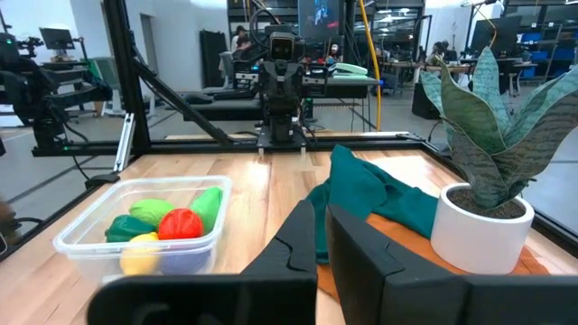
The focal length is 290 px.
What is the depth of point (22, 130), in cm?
76.8
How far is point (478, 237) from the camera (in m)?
0.329
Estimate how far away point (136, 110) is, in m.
0.711
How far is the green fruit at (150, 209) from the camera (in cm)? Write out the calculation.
Actual span ~ 3.5 cm
Endpoints: (145, 221), (156, 199)
Span in pixels = sqrt((156 - 145)**2 + (221 - 199)**2) = 25 px
Depth = focal length * actual span / span in pixels = 290 * 3.5 / 25 = 40.6 cm
